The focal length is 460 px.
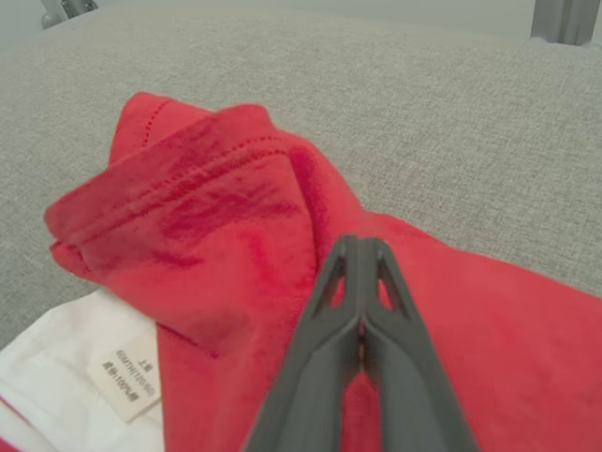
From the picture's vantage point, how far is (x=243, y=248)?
0.494 ft

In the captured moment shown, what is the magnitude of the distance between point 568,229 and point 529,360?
0.314ft

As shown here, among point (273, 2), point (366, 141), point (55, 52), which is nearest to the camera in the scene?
point (366, 141)

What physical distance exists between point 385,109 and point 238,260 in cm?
16.3

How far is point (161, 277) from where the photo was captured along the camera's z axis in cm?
16.2

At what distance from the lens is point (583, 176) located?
205 millimetres

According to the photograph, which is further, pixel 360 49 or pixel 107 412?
pixel 360 49

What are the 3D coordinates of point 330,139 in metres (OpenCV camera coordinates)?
(0.017, -0.049, 0.261)

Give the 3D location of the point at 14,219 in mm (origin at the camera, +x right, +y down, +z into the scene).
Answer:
(-161, -4, 273)

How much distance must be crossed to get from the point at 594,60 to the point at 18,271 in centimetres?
37.0

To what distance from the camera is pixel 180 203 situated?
0.153m

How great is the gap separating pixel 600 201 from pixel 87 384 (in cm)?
21.6

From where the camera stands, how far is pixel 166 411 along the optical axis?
146 mm

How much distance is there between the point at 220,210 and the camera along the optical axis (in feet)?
0.500

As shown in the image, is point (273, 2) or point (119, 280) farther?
point (273, 2)

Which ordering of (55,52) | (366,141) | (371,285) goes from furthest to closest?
(55,52) > (366,141) > (371,285)

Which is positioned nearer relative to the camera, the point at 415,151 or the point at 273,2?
the point at 415,151

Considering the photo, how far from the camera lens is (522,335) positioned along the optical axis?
0.120 meters

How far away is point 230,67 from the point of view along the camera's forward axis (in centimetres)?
34.9

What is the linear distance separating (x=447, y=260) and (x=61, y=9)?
3.204 ft

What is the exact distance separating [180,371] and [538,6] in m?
0.622

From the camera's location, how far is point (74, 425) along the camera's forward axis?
0.507 ft

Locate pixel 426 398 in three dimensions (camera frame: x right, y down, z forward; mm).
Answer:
(17, 23, 62)
